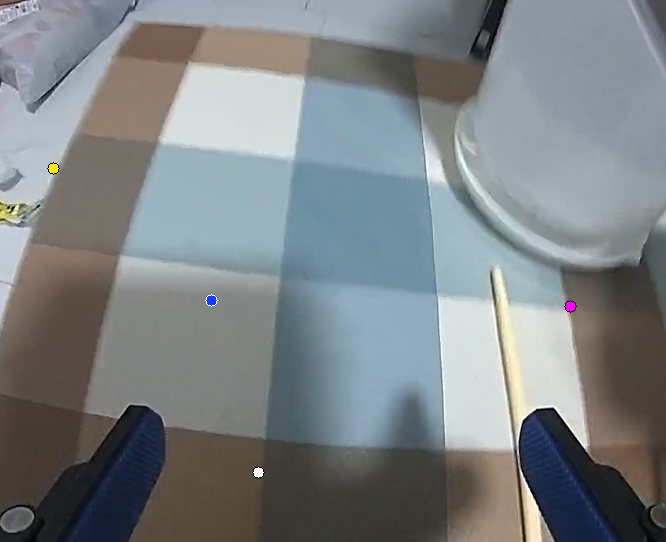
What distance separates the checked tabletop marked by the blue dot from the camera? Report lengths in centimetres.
18.1 centimetres

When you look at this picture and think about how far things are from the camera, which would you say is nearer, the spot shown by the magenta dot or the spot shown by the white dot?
The spot shown by the white dot

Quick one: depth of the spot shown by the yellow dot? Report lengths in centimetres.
70.2 centimetres

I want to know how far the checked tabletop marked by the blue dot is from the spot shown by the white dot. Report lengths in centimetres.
6.5 centimetres

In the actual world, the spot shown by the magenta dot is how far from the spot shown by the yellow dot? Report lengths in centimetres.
76.5 centimetres

